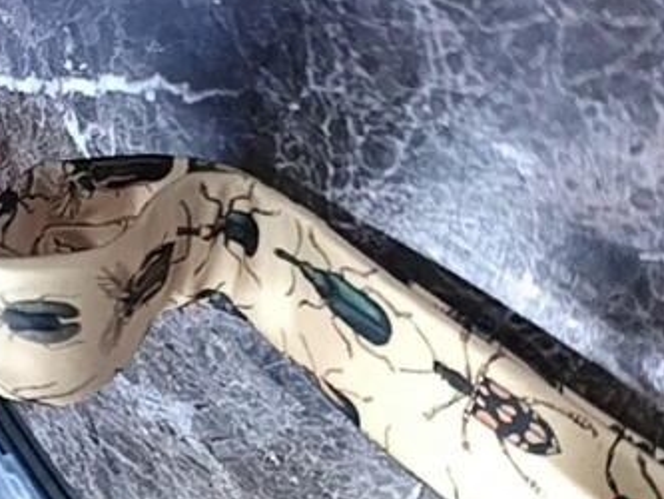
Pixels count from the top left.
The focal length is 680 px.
Input: Taking the surface at column 343, row 428 as the closer one, how much farther is the surface at column 46, row 484? A rough figure will do. Reply in plain English.
Output: From the viewpoint, the surface at column 46, row 484 is farther than the surface at column 343, row 428 by approximately 20 cm.
Input: At what distance from the camera does the strip at column 457, row 382 appear? A rough figure will do. Reply in plain English.
Output: Along the camera's viewing axis, the strip at column 457, row 382 is 12 cm out.
Input: Figure out the depth difference between the surface at column 40, row 128 and the closer surface at column 82, row 334
A rough figure will do. Reply in plain English.
Output: Taking the surface at column 82, row 334 as the reference, the surface at column 40, row 128 is farther away by 11 cm.
